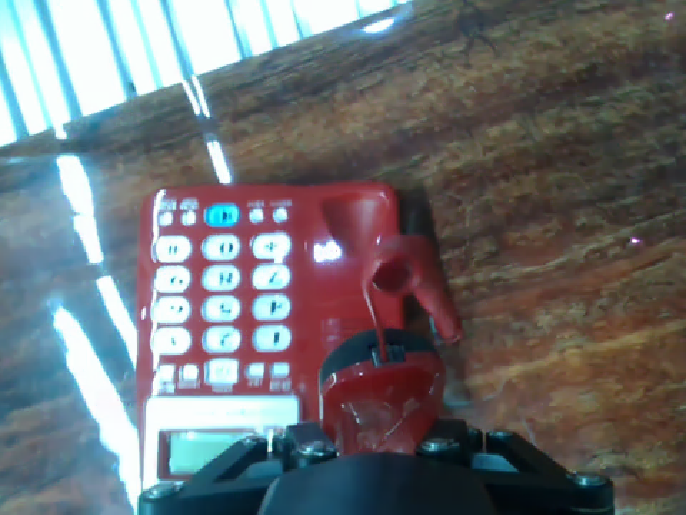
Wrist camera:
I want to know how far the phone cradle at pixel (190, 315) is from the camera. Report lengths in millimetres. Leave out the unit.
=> 397
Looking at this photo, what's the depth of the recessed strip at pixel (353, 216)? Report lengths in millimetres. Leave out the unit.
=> 390
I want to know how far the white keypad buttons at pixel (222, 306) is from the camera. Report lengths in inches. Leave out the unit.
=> 15.5
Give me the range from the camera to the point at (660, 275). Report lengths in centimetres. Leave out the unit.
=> 39.2
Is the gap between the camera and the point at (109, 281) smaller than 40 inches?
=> yes
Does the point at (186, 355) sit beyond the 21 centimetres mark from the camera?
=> yes
